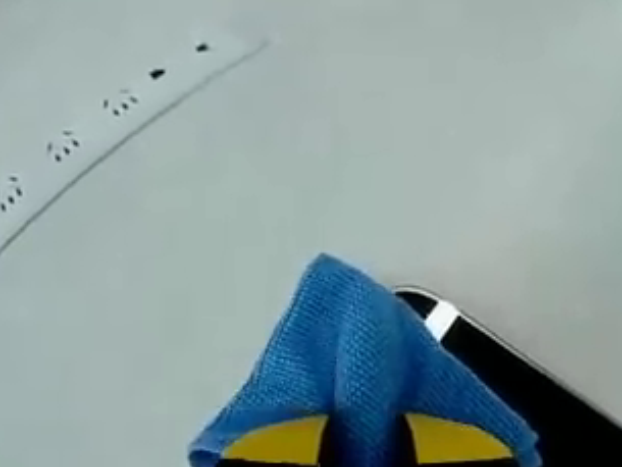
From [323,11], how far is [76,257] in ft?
0.735

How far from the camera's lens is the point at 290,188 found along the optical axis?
0.194m

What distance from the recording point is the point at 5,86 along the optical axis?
27.0 centimetres

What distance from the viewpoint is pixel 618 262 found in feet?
0.530

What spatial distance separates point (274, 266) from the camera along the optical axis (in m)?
0.174

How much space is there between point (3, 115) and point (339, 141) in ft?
0.822

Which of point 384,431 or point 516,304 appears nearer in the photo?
point 384,431

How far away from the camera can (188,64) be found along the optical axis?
9.88 inches

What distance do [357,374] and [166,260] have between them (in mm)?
102

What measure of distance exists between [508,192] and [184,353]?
0.158 metres

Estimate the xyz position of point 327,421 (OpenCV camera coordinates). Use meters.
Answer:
(0.004, 0.049, 0.106)

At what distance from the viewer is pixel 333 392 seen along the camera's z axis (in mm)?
116

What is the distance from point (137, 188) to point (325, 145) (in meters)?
0.095

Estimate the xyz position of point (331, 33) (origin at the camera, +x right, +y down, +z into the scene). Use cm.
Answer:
(1.1, -12.9, 25.8)

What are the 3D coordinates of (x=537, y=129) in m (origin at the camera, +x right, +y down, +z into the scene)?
(0.122, -0.057, 0.206)

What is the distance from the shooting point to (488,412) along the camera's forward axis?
0.114 meters

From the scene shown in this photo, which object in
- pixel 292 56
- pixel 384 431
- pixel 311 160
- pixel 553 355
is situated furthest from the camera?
pixel 292 56

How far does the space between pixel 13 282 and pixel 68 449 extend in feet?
0.293

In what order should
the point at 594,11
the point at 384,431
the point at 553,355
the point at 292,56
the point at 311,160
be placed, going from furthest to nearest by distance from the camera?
the point at 594,11, the point at 292,56, the point at 311,160, the point at 553,355, the point at 384,431

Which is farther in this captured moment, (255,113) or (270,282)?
(255,113)

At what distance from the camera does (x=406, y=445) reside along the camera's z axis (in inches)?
3.73

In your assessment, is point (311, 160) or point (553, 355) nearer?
point (553, 355)

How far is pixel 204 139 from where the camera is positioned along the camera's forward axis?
0.214 meters
